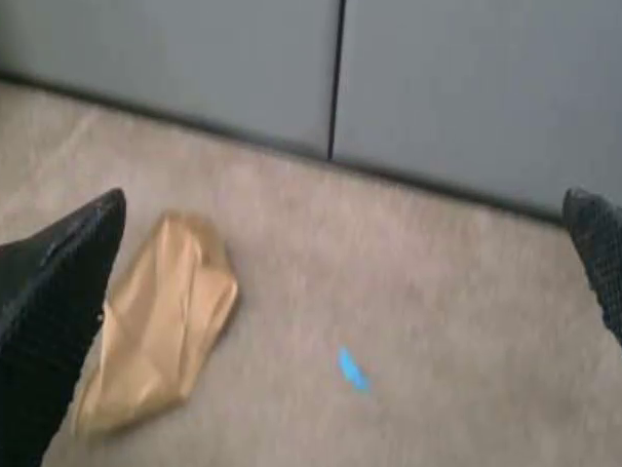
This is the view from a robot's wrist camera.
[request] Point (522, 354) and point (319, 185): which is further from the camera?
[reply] point (319, 185)
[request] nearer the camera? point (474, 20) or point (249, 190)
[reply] point (474, 20)
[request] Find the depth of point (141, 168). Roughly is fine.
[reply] around 70cm
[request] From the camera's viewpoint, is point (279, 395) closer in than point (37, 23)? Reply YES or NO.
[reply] YES
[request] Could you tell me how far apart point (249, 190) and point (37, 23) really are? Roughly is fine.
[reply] around 39cm
